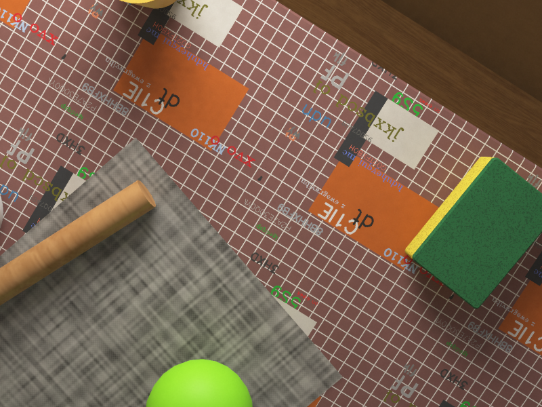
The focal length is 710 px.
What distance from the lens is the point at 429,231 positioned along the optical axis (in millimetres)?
537

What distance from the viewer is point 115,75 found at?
21.91 inches

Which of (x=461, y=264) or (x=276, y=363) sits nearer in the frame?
(x=461, y=264)

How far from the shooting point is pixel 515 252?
20.79 inches

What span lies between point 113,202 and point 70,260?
59 millimetres

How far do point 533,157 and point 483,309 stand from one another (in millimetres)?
685

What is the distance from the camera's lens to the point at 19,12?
21.76 inches

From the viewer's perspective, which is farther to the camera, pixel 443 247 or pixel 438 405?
pixel 438 405

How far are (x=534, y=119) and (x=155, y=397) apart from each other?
885 mm

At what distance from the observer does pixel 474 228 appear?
0.53 metres

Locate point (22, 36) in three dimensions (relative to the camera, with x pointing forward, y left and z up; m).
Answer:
(0.554, 0.196, 0.131)

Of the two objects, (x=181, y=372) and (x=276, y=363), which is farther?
(x=276, y=363)

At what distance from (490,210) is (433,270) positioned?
0.06 meters

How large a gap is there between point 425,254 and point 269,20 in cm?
21.7

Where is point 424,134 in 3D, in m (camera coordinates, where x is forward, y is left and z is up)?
(0.558, -0.121, 0.054)

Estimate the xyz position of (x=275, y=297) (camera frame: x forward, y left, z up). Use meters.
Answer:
(0.571, -0.004, -0.076)

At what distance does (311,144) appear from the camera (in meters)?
0.56

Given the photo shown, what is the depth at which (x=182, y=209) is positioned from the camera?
0.56 meters

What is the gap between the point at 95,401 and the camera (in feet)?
1.90

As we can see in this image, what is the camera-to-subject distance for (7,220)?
1.863ft

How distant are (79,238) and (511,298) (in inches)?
13.63
